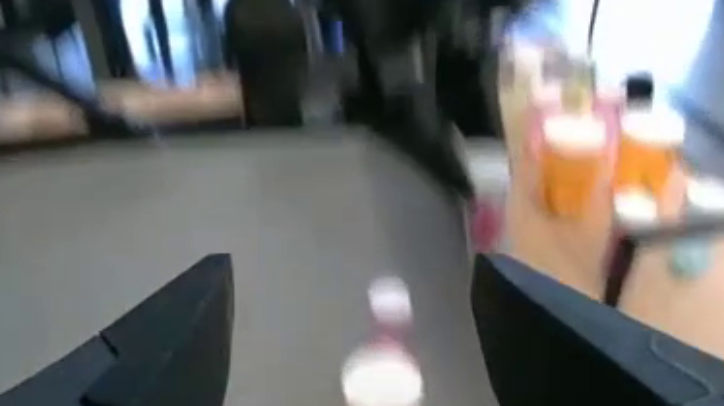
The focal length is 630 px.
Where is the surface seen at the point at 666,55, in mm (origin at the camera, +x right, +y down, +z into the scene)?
(1290, -634, 2781)

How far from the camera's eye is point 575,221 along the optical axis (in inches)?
19.64

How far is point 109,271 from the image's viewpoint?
53.3 centimetres

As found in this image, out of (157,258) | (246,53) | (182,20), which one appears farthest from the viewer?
(182,20)

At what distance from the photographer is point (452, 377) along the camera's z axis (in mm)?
442

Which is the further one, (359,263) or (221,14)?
(221,14)

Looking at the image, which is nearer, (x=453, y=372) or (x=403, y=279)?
(x=453, y=372)

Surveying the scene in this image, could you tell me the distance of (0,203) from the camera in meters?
0.62

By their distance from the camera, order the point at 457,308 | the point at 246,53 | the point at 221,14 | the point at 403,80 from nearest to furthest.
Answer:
the point at 403,80, the point at 457,308, the point at 246,53, the point at 221,14

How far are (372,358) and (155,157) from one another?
0.41 m

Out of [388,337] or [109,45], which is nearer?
[388,337]

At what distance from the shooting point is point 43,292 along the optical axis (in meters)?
0.51

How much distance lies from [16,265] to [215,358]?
0.54 meters

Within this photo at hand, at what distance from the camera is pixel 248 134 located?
710 millimetres

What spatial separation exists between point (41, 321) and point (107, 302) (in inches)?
2.09

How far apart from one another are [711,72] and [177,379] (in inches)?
117.14

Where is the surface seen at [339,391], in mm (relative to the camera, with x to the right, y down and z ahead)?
(-17, 129, 434)

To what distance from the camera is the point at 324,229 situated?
0.57 meters

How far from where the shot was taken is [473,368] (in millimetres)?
448

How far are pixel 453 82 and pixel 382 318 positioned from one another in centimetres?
16.8

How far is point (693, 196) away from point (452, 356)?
191 mm

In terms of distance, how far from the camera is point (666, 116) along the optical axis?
1.586ft

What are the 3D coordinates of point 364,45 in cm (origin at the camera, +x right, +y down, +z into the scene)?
(0.1, -7.3, 28.9)
